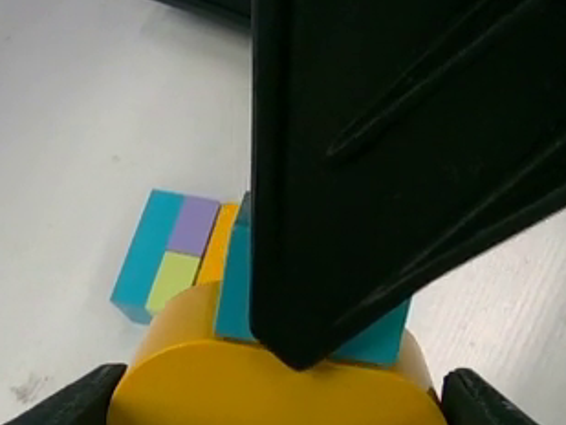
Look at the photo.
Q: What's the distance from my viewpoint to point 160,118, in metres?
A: 0.43 metres
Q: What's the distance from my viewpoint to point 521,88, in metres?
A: 0.08 metres
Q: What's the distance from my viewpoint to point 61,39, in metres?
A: 0.48 metres
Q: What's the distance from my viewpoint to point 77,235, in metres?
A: 0.40 metres
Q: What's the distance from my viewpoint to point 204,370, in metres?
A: 0.12 metres
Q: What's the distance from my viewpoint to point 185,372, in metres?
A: 0.12 metres
